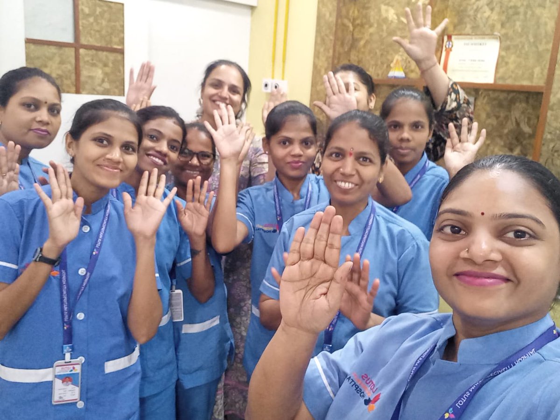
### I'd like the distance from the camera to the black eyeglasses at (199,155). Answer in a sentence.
Seen from the camera, the black eyeglasses at (199,155) lies at a depth of 2.01 m.

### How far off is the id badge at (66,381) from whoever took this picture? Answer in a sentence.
In this image, the depth of the id badge at (66,381) is roughly 1.55 m.

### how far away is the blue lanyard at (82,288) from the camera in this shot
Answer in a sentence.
In camera coordinates, the blue lanyard at (82,288) has a depth of 1.57 m.

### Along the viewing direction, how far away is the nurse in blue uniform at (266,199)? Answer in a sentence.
In this image, the depth of the nurse in blue uniform at (266,199) is roughly 2.02 m.

